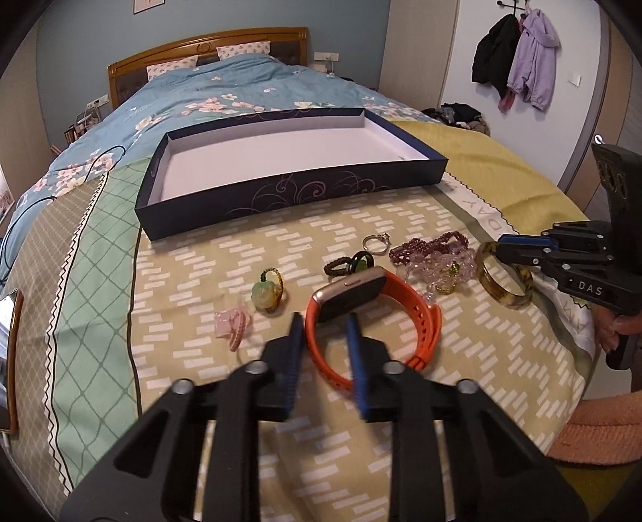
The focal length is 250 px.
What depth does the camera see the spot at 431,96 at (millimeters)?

Roughly 1671 millimeters.

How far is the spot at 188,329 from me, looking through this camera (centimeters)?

12.1 centimeters or so.

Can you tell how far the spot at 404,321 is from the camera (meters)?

0.137 meters.

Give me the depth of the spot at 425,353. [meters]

That's 0.108 meters.

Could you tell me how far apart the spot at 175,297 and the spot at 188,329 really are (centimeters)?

That's roughly 2.6 centimeters.

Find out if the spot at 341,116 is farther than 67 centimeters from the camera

no

